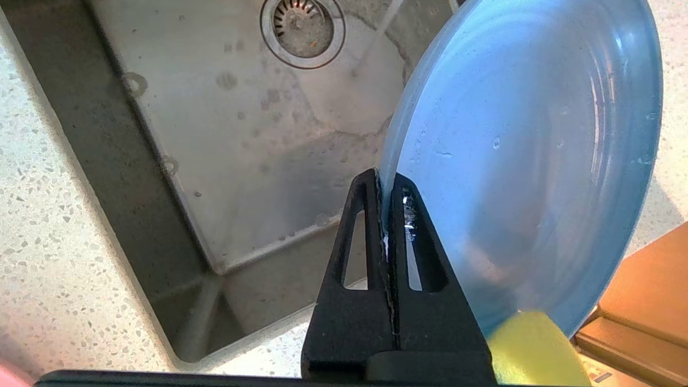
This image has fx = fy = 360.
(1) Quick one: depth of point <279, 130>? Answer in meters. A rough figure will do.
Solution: 0.48 meters.
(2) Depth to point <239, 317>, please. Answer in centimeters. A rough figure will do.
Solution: 32 centimeters.
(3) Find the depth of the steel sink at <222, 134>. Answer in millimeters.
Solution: 460 millimeters.
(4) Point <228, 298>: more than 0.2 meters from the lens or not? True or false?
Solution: True.
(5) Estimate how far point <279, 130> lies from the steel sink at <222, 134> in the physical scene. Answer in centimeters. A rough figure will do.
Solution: 7 centimeters.
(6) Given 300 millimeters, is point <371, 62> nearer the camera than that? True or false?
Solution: False.
